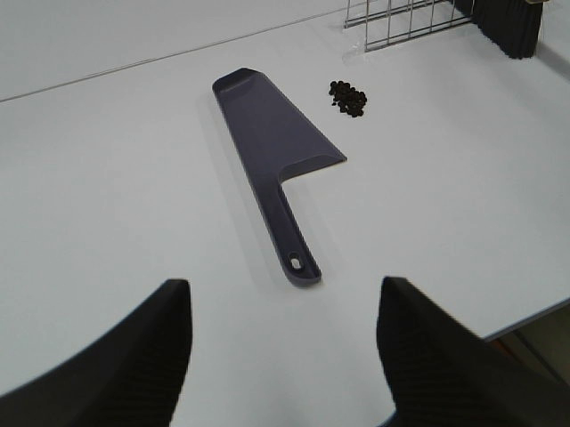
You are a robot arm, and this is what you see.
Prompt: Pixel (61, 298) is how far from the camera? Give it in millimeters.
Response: about 424 mm

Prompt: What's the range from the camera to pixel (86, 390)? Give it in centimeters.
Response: about 6.9 cm

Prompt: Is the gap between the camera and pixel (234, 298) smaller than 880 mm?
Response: yes

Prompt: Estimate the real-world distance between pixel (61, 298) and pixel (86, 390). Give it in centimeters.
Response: about 40.5 cm

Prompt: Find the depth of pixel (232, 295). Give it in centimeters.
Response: about 41.1 cm

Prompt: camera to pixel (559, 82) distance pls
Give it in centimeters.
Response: about 57.7 cm

